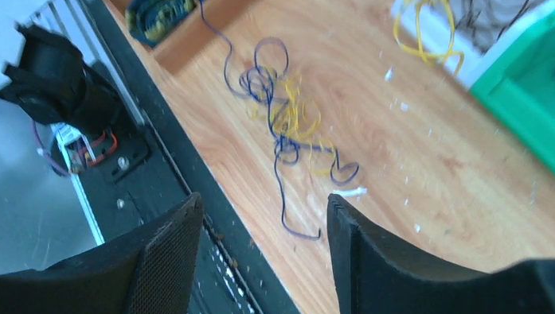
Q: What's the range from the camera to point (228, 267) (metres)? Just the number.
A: 0.364
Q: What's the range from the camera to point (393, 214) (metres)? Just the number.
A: 0.328
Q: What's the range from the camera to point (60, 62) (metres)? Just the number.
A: 0.360
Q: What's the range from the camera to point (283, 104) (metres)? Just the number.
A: 0.402
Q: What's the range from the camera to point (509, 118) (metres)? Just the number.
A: 0.288
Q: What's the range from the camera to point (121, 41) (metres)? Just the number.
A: 0.544
